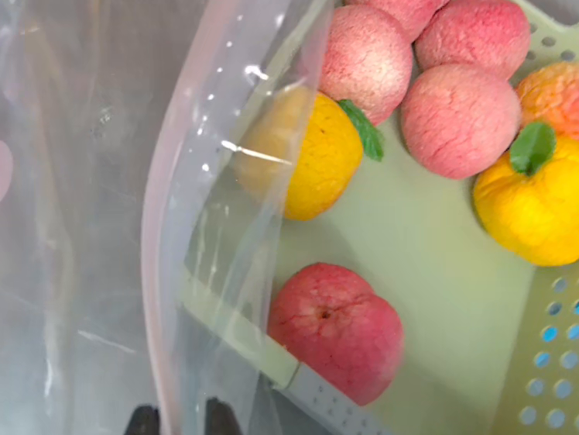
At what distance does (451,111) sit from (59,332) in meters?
0.234

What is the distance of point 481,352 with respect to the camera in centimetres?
33.7

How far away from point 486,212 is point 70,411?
9.81 inches

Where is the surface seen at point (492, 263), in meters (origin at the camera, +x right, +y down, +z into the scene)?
(0.117, 0.022, 0.355)

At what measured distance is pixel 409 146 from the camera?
33.2cm

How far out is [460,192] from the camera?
357mm

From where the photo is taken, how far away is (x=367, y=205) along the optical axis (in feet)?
1.077

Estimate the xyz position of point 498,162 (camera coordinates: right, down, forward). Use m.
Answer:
(0.117, -0.033, 0.337)

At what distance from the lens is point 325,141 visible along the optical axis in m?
0.264

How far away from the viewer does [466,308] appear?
0.339 metres

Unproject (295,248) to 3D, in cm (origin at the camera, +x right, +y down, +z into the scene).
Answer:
(0.0, 1.4, 30.3)

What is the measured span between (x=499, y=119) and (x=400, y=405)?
0.497ft

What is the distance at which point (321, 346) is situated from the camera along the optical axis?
24.5 centimetres

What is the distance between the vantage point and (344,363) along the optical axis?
0.798 feet

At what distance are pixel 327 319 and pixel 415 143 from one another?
12.4cm

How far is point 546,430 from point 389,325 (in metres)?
0.107

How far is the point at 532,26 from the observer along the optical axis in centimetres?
35.7

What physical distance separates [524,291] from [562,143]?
87 mm
